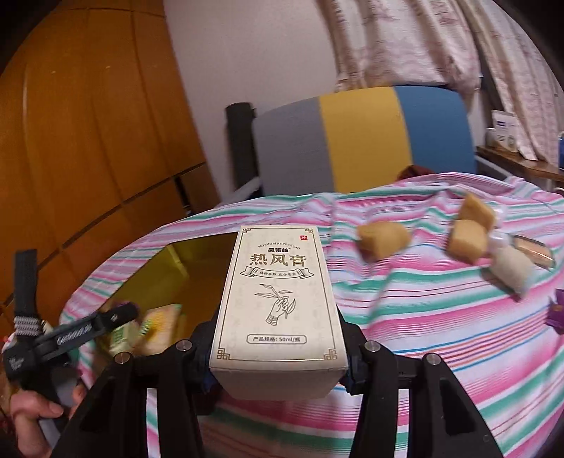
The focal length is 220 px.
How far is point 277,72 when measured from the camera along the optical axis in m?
0.975

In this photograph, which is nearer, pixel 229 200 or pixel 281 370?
pixel 281 370

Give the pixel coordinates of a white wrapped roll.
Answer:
(511, 271)

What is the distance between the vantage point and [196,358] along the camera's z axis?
0.233 feet

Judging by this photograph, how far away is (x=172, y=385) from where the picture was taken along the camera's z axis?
5.4 centimetres

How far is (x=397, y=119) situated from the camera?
729 mm

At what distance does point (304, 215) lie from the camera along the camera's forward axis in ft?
1.432

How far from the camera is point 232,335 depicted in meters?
0.079

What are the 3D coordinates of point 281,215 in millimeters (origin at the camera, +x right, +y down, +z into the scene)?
(12, -71, 503)

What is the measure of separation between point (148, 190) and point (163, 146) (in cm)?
30.3

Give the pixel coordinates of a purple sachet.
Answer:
(557, 312)

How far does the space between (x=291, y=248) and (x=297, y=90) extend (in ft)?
4.167

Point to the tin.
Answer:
[169,271]

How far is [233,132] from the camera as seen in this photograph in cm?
112.5

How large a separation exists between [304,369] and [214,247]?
0.363 m

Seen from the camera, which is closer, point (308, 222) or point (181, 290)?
point (181, 290)

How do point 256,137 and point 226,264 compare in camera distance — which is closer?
point 226,264

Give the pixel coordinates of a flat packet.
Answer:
(534, 250)

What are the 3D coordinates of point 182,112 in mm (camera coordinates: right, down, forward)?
(-640, -901, 1157)

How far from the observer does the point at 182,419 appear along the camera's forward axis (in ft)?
0.137

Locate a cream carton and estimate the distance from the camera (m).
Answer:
[279,303], 0.093 m

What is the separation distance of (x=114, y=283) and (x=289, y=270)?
0.586 m
